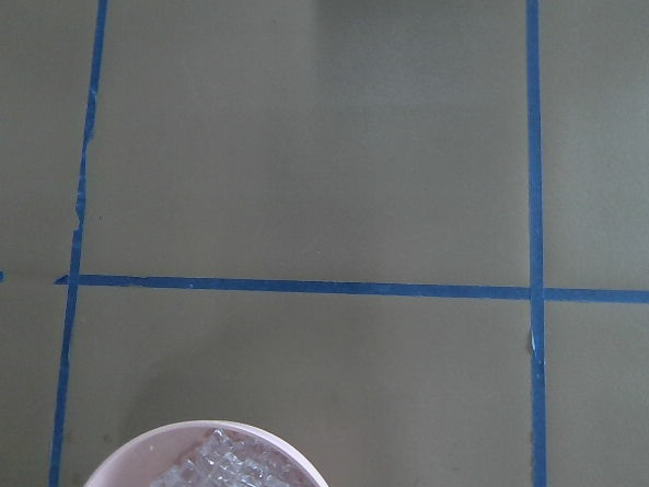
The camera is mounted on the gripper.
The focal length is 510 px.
Say the depth of pixel (201, 182).
[A] 18in [B] 31in
A

Please report the distance between the lens and pixel (103, 297).
[A] 8in [B] 18in
B

what is distance between pixel (201, 182) and pixel (484, 124)
[A] 10in [B] 6in
A

Estimate how far from the lens pixel (181, 58) is.
[A] 36in [B] 19in
B

In this picture, how far from the camera is pixel (484, 124)?
[A] 17in [B] 9in
A

